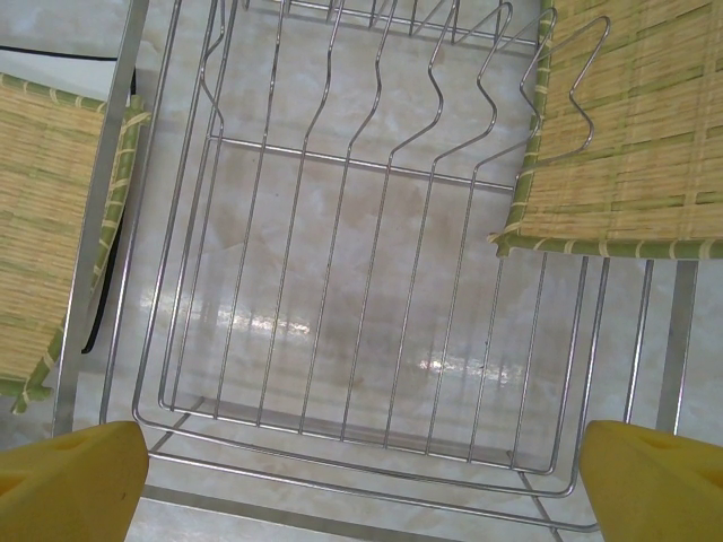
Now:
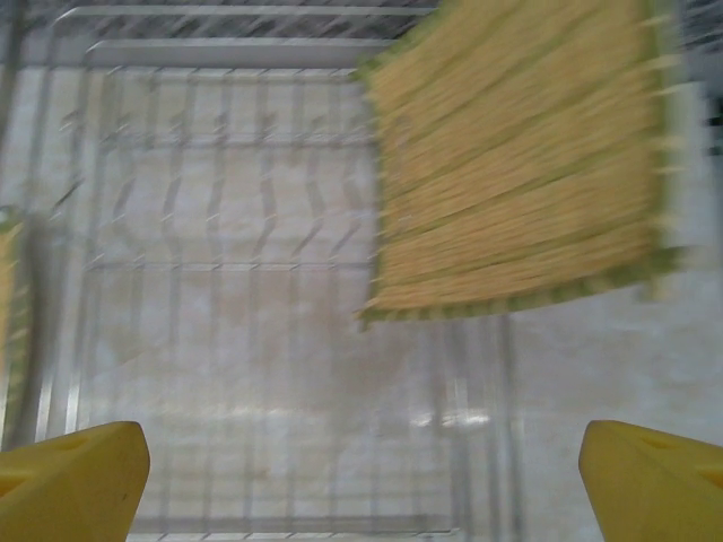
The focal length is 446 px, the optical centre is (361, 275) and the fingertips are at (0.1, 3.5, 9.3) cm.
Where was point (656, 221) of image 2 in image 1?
out of view
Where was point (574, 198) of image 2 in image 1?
out of view
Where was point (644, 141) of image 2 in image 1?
out of view
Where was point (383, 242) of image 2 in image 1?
[533, 164]
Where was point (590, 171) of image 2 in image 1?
out of view
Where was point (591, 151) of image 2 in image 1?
out of view
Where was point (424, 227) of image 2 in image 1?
[596, 153]
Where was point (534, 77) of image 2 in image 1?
out of view
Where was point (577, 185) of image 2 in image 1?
out of view
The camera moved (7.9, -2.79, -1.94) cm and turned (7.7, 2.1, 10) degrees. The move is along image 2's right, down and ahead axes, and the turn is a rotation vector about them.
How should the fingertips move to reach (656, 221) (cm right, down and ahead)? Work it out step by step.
Match in image 1: out of view, so can't triangulate
Estimated depth ≈ 16.0 cm
Right of the camera = (x - centre x) * depth / focal length = (656 - 361) * 16.0 / 446 = 10.6 cm
Down from the camera = (y - centre y) * depth / focal length = (221 - 275) * 16.0 / 446 = -1.9 cm
From the fingertips = (right, down, depth) - fingertips = (10.6, -1.9, 16.0) - (0.1, 3.5, 9.3) = (10.5, -5.4, 6.7) cm
Would closing now pinch that exact spot? no
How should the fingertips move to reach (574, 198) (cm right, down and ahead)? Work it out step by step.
Match in image 1: out of view, so can't triangulate
Estimated depth ≈ 20.3 cm
Right of the camera = (x - centre x) * depth / focal length = (574 - 361) * 20.3 / 446 = 9.7 cm
Down from the camera = (y - centre y) * depth / focal length = (198 - 275) * 20.3 / 446 = -3.5 cm
From the fingertips = (right, down, depth) - fingertips = (9.7, -3.5, 20.3) - (0.1, 3.5, 9.3) = (9.6, -7.0, 11.0) cm
Would closing now pinch that exact spot? no
